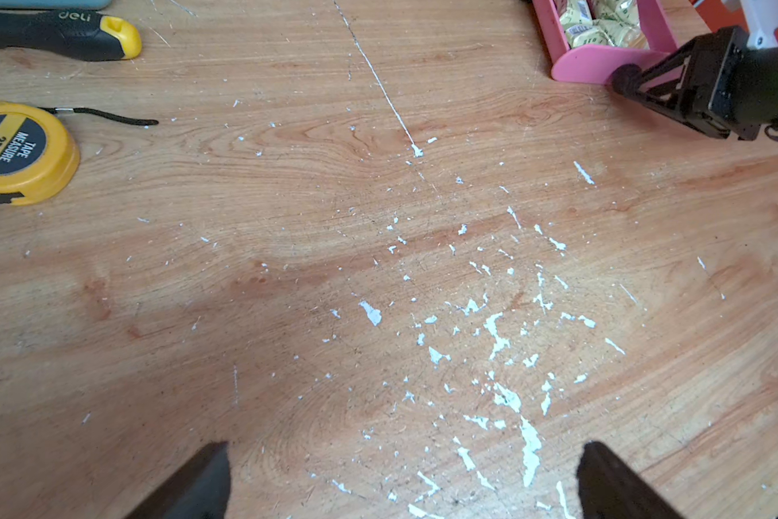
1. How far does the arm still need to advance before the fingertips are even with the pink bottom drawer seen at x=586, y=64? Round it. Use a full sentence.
In the gripper's forward direction, the gap from the tips to the pink bottom drawer seen at x=586, y=64 measures 0.39 metres.
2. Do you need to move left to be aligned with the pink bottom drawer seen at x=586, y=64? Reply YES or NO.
NO.
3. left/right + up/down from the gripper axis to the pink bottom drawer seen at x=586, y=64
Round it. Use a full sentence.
The in-plane displacement from the gripper axis to the pink bottom drawer seen at x=586, y=64 amounts to 0.20 metres right and 0.06 metres up.
